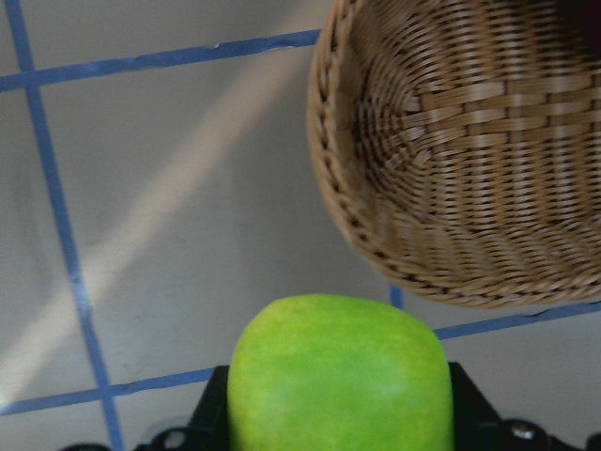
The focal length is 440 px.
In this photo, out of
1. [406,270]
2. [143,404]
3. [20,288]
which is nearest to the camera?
[406,270]

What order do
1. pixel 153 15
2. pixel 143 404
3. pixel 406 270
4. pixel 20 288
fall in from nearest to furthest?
pixel 406 270 → pixel 153 15 → pixel 20 288 → pixel 143 404

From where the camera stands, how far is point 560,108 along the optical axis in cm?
31.9

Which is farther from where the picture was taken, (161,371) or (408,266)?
(161,371)

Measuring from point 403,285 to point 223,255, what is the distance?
13.5 centimetres

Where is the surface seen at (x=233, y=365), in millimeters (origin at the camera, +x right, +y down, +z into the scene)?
(-22, 45, 142)

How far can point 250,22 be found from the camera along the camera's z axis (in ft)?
0.979

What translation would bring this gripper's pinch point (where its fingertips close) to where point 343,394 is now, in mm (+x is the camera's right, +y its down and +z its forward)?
(0, -10, -38)

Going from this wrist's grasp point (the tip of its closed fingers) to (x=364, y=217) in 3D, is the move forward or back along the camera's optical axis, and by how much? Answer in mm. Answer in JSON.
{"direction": "forward", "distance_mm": 104}

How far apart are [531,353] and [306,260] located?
0.208 metres

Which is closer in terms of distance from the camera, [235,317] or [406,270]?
[406,270]

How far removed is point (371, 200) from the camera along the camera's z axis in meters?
0.309

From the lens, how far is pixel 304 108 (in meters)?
0.311

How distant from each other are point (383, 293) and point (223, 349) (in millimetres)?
133

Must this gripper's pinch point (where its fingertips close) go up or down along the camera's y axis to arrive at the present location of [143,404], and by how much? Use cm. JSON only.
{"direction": "down", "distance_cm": 8.4}

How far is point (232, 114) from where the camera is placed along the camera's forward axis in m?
0.309

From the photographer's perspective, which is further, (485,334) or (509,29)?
(485,334)

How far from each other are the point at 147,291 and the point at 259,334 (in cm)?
21.2

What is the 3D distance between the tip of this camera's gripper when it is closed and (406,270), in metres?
0.122

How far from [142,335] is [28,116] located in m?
0.176

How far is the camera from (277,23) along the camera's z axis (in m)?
0.300

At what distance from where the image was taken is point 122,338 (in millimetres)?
334

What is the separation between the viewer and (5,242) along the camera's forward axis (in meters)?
0.313

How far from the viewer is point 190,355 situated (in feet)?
1.119

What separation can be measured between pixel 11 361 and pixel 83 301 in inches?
2.94

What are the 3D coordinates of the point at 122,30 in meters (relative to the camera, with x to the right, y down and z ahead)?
(-0.121, -0.131, 0.293)

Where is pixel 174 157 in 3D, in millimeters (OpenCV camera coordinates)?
(-91, -48, 311)
